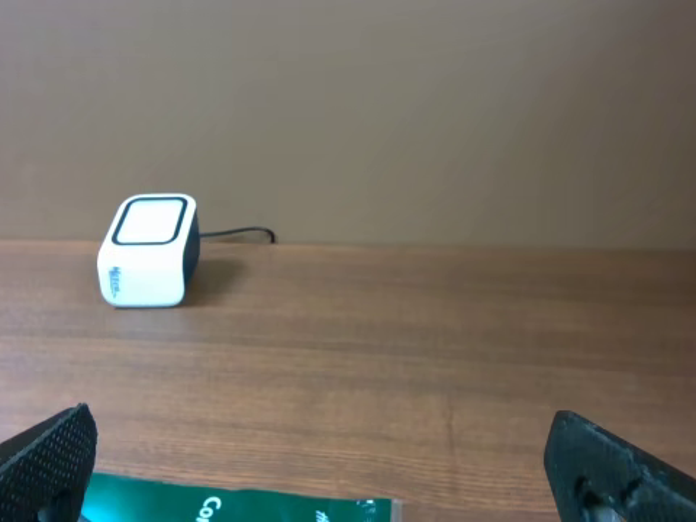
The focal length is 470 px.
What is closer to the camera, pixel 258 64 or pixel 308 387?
pixel 308 387

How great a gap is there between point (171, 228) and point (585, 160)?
0.487 metres

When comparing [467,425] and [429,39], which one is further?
[429,39]

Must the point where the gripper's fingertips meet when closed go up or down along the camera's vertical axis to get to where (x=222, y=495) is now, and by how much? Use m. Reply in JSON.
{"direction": "down", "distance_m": 0.109}

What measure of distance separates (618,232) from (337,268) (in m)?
0.365

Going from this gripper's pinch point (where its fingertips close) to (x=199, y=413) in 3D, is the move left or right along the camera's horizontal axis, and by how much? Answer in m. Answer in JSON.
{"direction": "left", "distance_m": 0.107}

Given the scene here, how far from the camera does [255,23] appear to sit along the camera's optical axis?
0.519 meters

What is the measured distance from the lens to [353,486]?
11.68 inches

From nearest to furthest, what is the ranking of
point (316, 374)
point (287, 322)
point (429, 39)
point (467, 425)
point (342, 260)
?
1. point (467, 425)
2. point (316, 374)
3. point (287, 322)
4. point (429, 39)
5. point (342, 260)

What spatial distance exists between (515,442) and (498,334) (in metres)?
0.134

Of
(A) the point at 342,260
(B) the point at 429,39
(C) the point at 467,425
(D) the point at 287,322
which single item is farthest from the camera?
(A) the point at 342,260

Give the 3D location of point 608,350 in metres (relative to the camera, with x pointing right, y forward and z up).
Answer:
(0.231, 0.430, -0.079)

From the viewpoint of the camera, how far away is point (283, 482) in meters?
0.298

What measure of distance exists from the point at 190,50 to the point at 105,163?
191 millimetres

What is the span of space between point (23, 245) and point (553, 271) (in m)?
0.699

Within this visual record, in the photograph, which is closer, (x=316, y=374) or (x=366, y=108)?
(x=316, y=374)

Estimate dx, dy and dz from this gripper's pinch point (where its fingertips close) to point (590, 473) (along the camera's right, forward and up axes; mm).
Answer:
(47, -13, -2)

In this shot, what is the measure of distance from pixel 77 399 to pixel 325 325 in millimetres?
222

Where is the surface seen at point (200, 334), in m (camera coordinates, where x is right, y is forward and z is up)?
(-0.141, 0.443, -0.070)

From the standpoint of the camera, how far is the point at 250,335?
1.449 feet

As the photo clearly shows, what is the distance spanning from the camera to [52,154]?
596mm

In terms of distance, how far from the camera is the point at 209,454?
31.6 cm

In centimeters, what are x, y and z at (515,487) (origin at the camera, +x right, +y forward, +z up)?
(10.4, 29.9, -14.2)

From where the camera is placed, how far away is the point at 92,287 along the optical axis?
521mm

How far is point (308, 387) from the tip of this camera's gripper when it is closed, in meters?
0.293

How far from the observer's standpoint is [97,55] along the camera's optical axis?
21.21 inches

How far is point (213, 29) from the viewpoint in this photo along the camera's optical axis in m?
0.523
